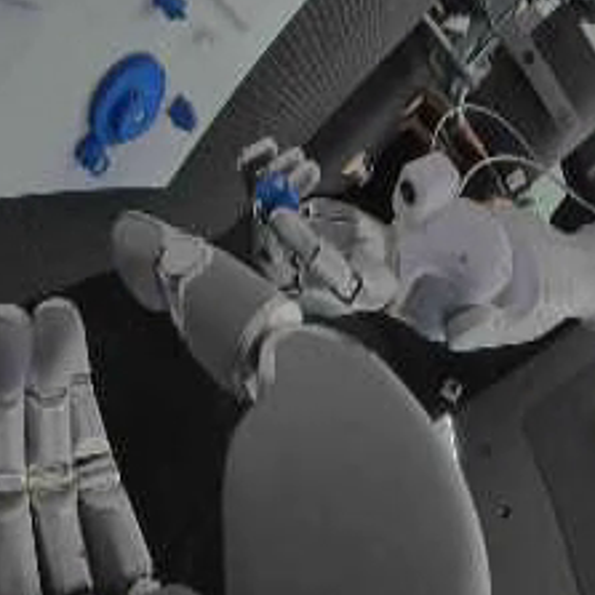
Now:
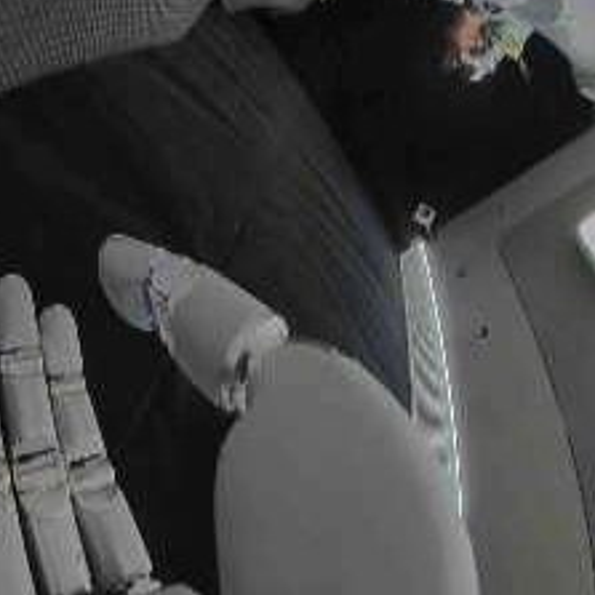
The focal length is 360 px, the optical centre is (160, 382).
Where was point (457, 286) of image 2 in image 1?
[482, 464]
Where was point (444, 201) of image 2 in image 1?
[471, 375]
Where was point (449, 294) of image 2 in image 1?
[473, 472]
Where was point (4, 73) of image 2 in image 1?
[59, 280]
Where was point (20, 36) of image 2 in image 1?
[76, 253]
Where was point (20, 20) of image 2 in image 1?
[77, 242]
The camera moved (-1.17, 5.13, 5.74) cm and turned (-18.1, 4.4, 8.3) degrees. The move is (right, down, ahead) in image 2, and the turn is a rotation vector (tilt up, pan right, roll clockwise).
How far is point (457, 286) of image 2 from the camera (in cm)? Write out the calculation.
Same point in image 1: (482, 464)
Lens distortion: too large to triangulate
Depth ≈ 196.3 cm
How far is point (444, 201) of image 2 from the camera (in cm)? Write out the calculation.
Same point in image 1: (471, 375)
Lens distortion: too large to triangulate
Depth ≈ 214.2 cm
